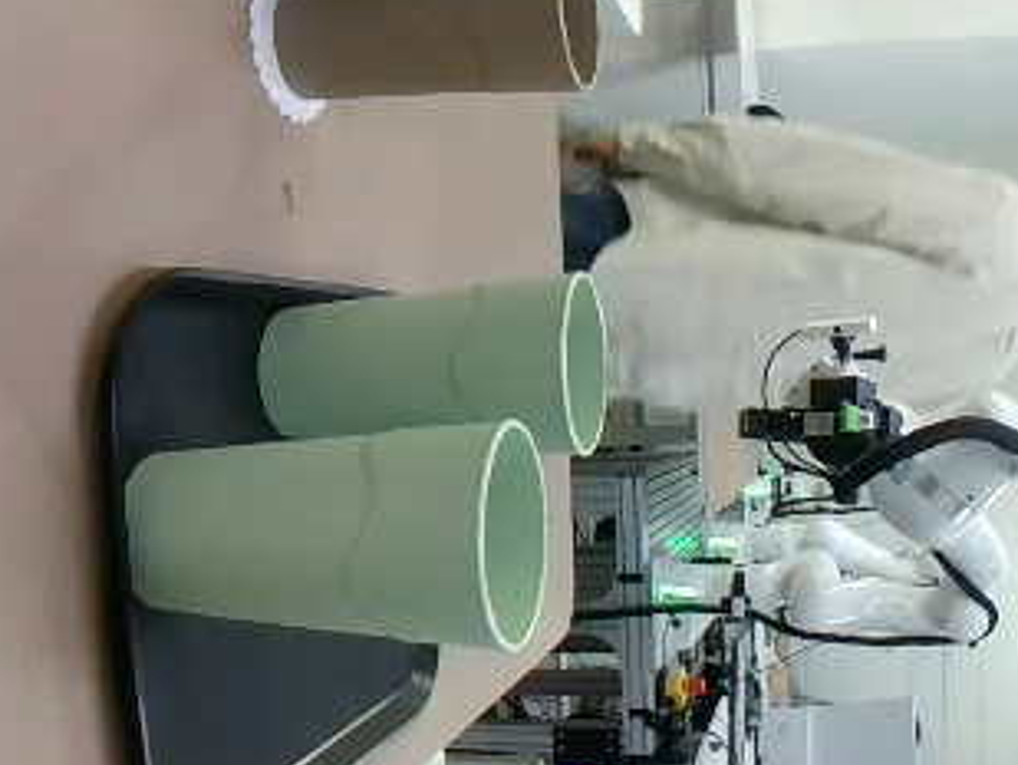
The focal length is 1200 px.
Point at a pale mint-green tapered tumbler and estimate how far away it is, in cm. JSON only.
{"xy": [380, 535], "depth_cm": 41.1}
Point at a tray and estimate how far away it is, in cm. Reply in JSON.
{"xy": [242, 710], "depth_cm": 53.3}
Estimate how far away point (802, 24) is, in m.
4.088
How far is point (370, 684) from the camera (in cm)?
67.7
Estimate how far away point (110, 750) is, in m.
0.431
